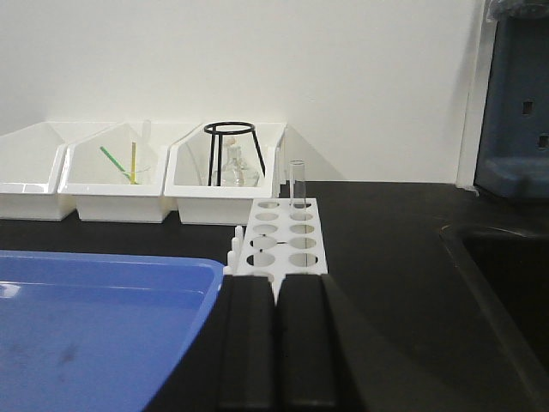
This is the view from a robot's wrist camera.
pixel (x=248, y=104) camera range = 77.1 cm
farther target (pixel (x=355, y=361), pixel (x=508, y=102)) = pixel (x=508, y=102)
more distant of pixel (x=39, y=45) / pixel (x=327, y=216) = pixel (x=39, y=45)
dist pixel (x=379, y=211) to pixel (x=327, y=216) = 8.5 cm
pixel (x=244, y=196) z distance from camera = 57.8 cm
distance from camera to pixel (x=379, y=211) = 66.3 cm
